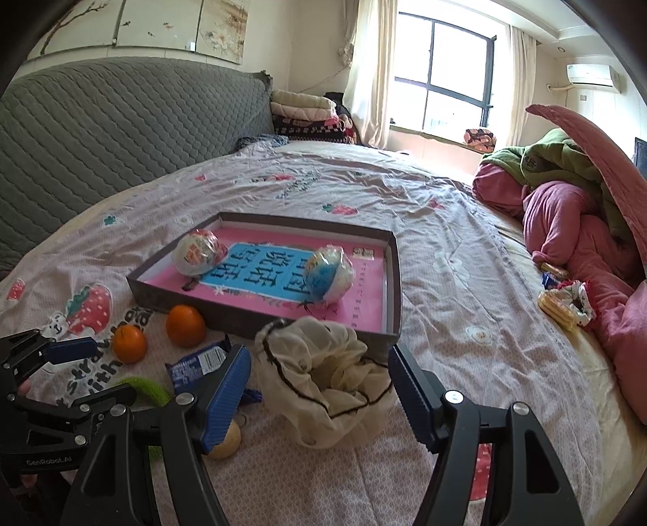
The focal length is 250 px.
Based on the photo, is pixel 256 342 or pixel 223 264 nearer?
pixel 256 342

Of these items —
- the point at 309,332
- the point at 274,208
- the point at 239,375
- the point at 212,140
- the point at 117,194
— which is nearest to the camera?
the point at 239,375

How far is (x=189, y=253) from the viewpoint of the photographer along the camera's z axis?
26.1cm

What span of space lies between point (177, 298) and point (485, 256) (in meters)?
0.477

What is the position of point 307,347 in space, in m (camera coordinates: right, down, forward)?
(-0.008, 0.037, 0.141)

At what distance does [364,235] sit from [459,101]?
11.704 feet

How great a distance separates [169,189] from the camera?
1.885 feet

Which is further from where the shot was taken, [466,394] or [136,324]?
[136,324]

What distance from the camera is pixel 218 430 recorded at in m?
0.068

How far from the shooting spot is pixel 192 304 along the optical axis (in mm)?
209

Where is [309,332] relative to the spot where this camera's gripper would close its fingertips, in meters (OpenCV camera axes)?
(-0.008, -0.005, 0.024)

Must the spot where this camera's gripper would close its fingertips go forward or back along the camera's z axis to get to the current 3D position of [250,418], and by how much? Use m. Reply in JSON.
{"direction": "forward", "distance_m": 0.028}

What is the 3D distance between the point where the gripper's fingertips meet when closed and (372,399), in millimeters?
56

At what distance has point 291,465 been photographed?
0.132m

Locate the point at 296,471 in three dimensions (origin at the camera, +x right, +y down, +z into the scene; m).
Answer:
(-0.016, 0.123, 0.128)

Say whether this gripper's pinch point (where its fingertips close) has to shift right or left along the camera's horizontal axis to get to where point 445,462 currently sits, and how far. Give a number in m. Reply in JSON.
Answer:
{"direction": "right", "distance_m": 0.031}

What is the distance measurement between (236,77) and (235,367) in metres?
1.699

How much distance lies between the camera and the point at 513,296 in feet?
0.936

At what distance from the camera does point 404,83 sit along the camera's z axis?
237.0 cm

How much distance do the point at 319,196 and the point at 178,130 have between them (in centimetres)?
79.0

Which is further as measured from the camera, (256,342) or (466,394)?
(466,394)

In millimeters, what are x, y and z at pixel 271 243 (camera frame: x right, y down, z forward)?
(-76, -60, 368)

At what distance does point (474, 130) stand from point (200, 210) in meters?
2.972

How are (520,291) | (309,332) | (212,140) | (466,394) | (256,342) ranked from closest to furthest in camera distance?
(256,342)
(309,332)
(466,394)
(520,291)
(212,140)

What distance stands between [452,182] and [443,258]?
631 millimetres

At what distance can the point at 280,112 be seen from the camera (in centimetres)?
158.9

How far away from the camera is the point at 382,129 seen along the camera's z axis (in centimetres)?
220.3
